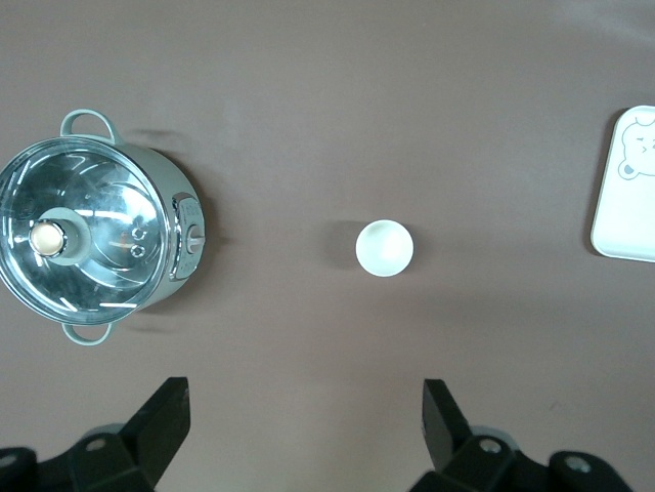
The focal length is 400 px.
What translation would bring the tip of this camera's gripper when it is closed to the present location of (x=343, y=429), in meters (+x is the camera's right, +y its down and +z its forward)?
(0.032, 0.241, 0.504)

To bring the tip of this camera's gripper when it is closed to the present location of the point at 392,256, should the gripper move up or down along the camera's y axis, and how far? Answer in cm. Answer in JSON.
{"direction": "up", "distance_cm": 5.3}

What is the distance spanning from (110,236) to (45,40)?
322 millimetres

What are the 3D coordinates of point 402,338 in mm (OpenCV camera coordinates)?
(116, 143, 641)

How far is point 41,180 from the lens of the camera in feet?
1.726

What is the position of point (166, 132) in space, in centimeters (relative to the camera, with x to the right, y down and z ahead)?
(-25.5, -18.3, 61.3)

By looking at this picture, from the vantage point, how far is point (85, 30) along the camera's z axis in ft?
1.958

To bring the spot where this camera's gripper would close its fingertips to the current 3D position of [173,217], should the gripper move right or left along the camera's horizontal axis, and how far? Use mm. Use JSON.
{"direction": "left", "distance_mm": 192}

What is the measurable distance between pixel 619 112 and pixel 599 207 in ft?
0.459

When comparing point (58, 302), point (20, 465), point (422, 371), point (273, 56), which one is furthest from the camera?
point (422, 371)

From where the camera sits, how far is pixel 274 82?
1.948ft

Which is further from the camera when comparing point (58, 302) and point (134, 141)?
point (134, 141)

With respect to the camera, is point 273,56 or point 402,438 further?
point 402,438

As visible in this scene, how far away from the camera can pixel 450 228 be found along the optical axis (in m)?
0.613

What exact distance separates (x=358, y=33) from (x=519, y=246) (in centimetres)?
40.1

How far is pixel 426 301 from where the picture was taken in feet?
2.070

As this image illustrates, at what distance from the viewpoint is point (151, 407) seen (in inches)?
5.06

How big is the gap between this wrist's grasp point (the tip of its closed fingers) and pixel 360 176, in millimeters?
480

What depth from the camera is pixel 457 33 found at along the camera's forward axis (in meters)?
0.571

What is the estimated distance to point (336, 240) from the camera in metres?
0.624

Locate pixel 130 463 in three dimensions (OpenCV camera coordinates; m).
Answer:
(-0.054, 0.057, 0.106)

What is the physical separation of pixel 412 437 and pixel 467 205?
393mm

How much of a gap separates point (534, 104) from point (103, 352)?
79.6 centimetres

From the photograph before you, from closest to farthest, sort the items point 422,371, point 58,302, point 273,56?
point 58,302
point 273,56
point 422,371

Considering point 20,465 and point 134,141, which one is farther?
point 134,141

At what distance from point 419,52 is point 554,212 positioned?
0.314 metres

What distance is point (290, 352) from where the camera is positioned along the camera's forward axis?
0.654 m
